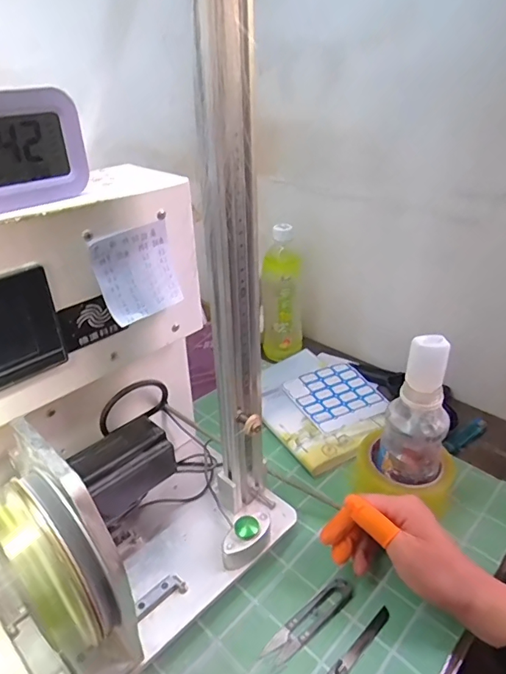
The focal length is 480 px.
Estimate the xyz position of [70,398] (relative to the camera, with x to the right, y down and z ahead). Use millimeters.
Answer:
(-170, 57, 445)

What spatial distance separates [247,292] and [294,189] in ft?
1.271

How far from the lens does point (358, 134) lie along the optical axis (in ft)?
2.080

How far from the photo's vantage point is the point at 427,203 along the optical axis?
60.6 cm

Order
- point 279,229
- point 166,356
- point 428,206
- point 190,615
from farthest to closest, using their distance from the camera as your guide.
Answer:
1. point 279,229
2. point 428,206
3. point 166,356
4. point 190,615

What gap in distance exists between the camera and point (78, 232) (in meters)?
0.364

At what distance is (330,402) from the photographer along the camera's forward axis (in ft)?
2.149

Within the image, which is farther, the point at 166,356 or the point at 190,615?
the point at 166,356

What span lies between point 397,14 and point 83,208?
1.430ft

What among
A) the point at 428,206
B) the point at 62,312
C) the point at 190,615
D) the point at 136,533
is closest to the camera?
the point at 62,312

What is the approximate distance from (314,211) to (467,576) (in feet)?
1.709

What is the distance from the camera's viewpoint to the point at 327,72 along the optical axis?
25.36 inches

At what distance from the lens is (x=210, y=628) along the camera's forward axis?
42.1 cm

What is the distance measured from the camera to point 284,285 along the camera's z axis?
712 mm

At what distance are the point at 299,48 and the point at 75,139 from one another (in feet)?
1.444

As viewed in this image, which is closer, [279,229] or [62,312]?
[62,312]

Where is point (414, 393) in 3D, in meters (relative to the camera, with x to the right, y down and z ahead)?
(0.155, 0.054, 0.457)

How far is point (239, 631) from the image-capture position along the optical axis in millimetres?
419

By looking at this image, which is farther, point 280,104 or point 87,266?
point 280,104

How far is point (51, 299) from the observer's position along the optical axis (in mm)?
362

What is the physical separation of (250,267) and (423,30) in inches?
13.98

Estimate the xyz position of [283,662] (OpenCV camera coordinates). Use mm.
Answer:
(26, 270, 396)
